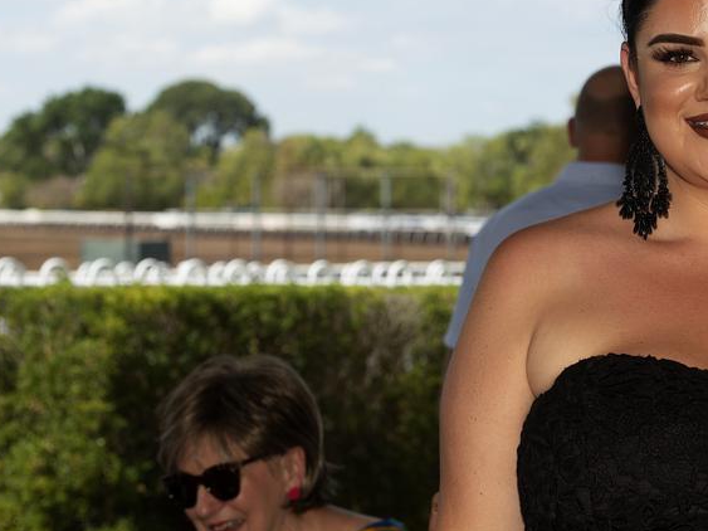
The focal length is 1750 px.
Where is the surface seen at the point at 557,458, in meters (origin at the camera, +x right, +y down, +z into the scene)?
(0.24, 0.23, 2.06)

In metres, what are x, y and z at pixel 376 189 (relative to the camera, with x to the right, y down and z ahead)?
(0.64, -2.16, 49.68)

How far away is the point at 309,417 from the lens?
3514mm

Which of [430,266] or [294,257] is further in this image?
[294,257]

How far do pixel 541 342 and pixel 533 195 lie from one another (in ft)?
8.86

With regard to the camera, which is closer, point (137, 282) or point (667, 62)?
point (667, 62)

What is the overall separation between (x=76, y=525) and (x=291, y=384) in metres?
4.06

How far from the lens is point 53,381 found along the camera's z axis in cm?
737

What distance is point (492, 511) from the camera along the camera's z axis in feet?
7.10

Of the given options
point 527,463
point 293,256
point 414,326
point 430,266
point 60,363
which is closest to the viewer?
point 527,463

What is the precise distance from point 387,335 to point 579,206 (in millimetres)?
4121

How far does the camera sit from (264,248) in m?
46.6

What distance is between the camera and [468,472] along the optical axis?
2.17m

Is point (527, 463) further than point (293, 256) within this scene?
No

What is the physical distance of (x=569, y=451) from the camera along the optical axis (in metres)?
2.05

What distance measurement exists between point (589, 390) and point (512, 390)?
0.39ft

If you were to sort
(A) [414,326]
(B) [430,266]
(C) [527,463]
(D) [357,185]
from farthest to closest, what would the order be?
(D) [357,185], (B) [430,266], (A) [414,326], (C) [527,463]

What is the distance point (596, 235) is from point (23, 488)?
17.6ft

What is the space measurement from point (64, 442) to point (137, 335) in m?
0.59

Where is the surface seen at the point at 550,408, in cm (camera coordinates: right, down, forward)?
(24, 17, 210)

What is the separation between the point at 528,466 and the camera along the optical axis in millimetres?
2100

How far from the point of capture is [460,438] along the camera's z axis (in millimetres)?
2184

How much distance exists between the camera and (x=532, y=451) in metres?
2.10
